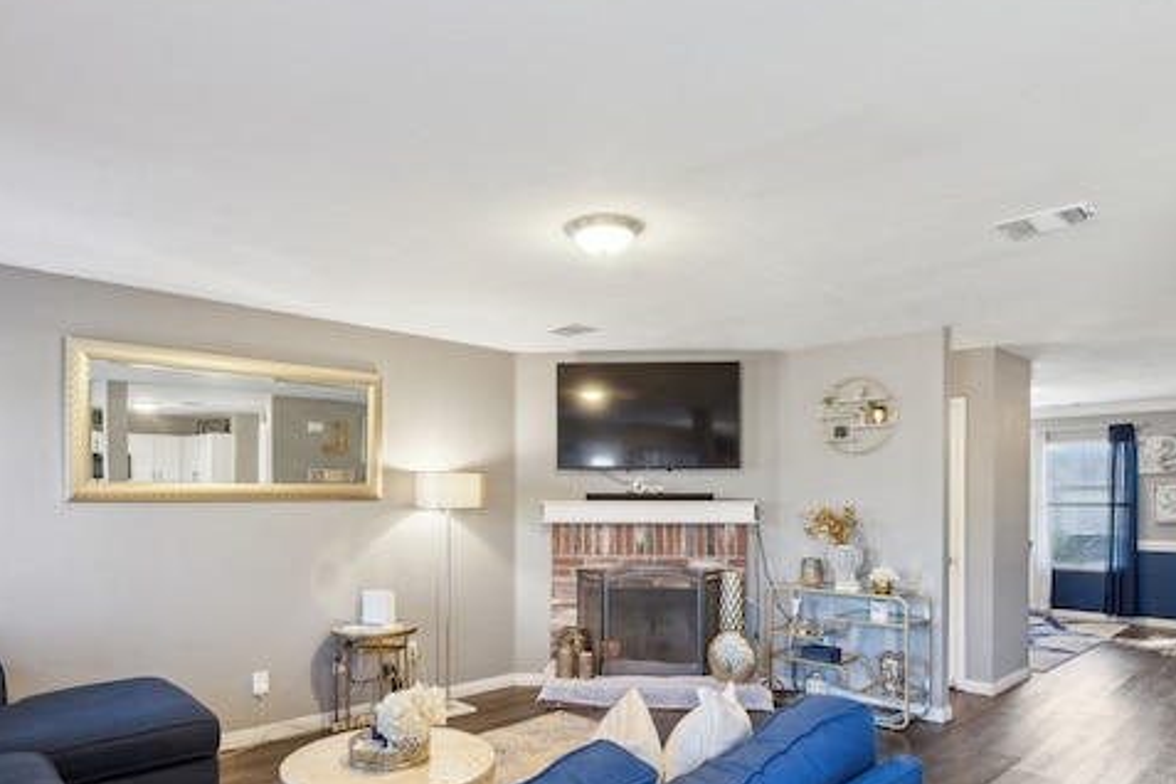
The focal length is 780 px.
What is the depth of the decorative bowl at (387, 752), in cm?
267.2
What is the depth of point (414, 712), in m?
2.684
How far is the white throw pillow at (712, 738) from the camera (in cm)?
173.5
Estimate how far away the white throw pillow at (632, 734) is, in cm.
187.3
